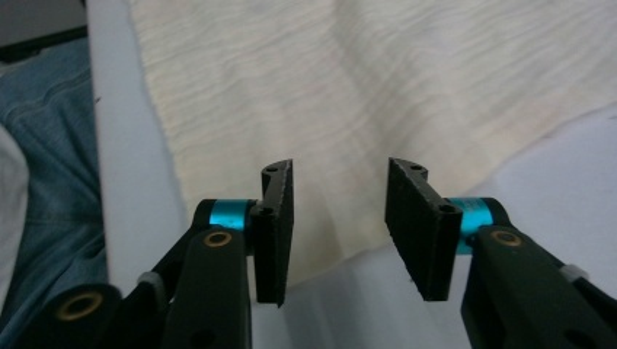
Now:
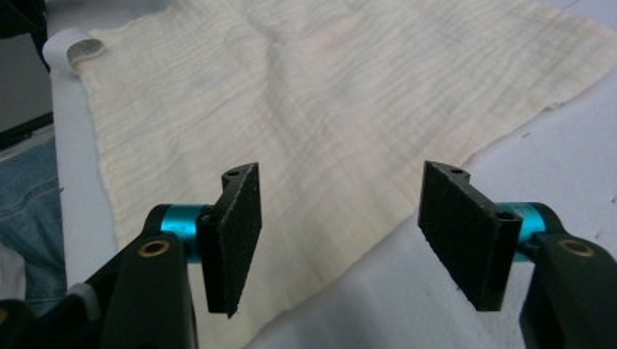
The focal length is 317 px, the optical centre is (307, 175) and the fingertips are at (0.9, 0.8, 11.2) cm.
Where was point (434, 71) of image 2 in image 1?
[522, 32]
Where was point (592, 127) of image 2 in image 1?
out of view
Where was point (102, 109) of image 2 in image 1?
[146, 21]
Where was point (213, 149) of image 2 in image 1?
[275, 79]
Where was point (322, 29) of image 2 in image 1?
out of view
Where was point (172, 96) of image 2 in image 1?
[226, 18]
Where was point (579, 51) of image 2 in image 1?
out of view
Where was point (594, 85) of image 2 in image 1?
out of view
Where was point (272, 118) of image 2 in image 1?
[344, 57]
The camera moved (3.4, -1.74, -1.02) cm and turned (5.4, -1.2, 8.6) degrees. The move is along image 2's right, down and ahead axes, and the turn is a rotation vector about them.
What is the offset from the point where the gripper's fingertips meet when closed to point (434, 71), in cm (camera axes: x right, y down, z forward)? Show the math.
Same point in image 1: (522, 32)
Lens distortion: small
Corrected for the turn = (522, 32) rotated by (-5.4, 1.2, -8.6) degrees = (502, 35)
Disparity in x = 502 − 434 = 68 px
Pixels from centre = 502 − 307 = 195 px
Depth = (focal length × move right − pixels from centre × move ahead) ÷ disparity = (317 × 3.4 − 195 × (-1.02)) ÷ 68 = (1077.8 − (-198.9)) ÷ 68 = 1276.7 ÷ 68 = 18.8 cm
Right of the camera = (x − centre x) × depth ÷ focal length = (434 − 307) × 18.8 ÷ 317 = 7.5 cm
Down from the camera = (y − centre y) × depth ÷ focal length = (71 − 175) × 18.8 ÷ 317 = -6.2 cm
Offset = (right, down, depth) − fingertips = (7.5, -6.2, 18.8) − (0.9, 0.8, 11.2) = (6.6, -7.0, 7.6) cm
Would closing now pinch that exact spot? no
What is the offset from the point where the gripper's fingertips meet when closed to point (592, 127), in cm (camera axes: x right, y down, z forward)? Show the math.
Same point in image 1: out of view, so can't triangulate
Estimated depth ≈ 14.8 cm
Right of the camera ≈ 13.5 cm
Down from the camera ≈ -2.3 cm
Offset = (right, down, depth) − fingertips = (13.5, -2.3, 14.8) − (0.9, 0.8, 11.2) = (12.6, -3.1, 3.6) cm
Would closing now pinch that exact spot? no
